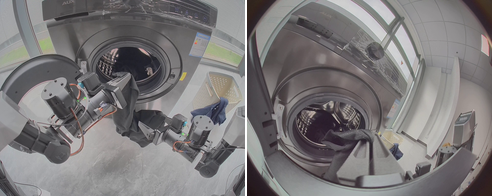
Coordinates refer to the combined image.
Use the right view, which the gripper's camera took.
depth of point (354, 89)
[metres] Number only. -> 0.207
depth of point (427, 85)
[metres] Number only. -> 1.892
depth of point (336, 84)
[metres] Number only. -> 0.172
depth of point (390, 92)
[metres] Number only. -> 0.291
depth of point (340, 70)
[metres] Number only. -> 0.162
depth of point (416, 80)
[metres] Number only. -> 1.931
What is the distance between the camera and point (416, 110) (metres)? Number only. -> 1.904
